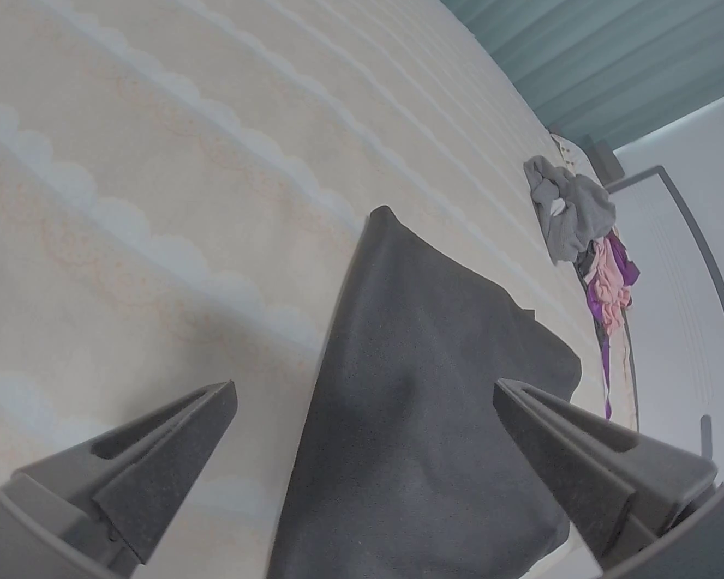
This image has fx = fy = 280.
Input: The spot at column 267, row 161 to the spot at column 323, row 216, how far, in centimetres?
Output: 4.4
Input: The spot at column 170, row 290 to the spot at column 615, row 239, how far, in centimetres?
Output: 80.5
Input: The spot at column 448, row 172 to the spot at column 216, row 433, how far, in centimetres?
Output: 27.7
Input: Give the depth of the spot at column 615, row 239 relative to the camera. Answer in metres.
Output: 0.523
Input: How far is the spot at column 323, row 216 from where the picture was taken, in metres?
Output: 0.155
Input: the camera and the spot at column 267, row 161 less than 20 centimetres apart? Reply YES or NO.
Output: YES
